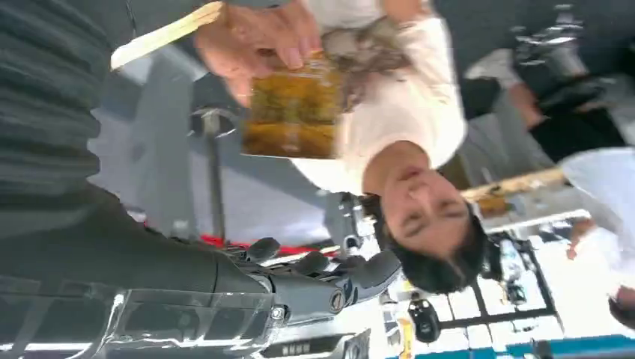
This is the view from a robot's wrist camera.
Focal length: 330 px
Judging by eye, point (370, 89) is 0.73 m from the camera.
Judging by eye, point (513, 90) is 2.11 m from the camera.
Judging by eye, point (496, 29) is 1.76 m from the camera.
Judging by eye, point (525, 48) is 1.95 m from the camera.
Judging by eye, point (573, 210) is 2.26 m from the camera.
Judging by eye, point (506, 17) is 1.69 m from the camera.
The camera sees point (594, 34) at a depth of 1.96 m.
